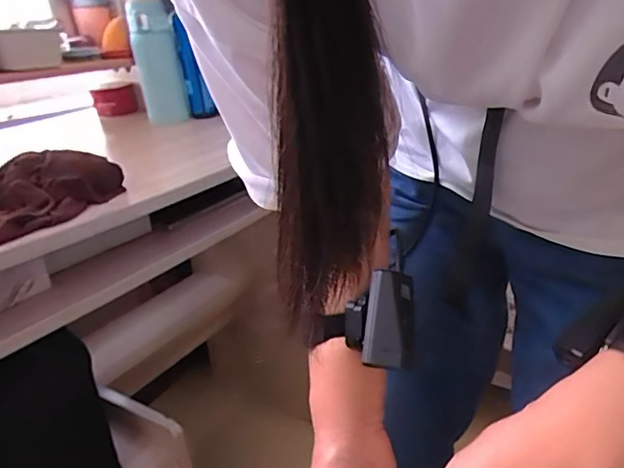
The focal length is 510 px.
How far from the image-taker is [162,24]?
91.1 cm

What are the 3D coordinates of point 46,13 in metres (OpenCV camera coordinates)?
(-0.445, -0.370, 0.937)

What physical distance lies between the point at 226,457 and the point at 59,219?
2.729 feet

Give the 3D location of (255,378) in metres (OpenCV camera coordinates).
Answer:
(-0.134, 0.352, 1.224)

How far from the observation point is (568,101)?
267mm

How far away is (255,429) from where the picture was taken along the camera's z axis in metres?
1.20

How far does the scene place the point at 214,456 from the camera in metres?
1.12

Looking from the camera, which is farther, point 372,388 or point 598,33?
point 372,388

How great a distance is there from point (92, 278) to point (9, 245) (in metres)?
0.14

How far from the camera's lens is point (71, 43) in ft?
3.15

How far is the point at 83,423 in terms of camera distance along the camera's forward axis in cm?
72.0

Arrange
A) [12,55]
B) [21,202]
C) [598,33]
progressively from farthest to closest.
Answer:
[12,55] → [21,202] → [598,33]

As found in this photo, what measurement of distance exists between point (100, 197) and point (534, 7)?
0.45 metres

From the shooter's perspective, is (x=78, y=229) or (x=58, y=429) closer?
(x=78, y=229)

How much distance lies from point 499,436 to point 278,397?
1.02 m

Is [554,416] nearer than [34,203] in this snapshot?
Yes

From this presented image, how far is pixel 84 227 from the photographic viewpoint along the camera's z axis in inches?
19.85

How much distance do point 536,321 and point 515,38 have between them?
343 millimetres

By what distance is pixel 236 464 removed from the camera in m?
1.14

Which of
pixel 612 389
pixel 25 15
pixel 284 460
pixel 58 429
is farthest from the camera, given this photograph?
pixel 284 460

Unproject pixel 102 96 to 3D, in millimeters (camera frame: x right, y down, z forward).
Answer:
(-398, -260, 1037)

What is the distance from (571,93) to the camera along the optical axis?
261 millimetres

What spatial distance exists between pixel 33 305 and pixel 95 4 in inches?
27.92
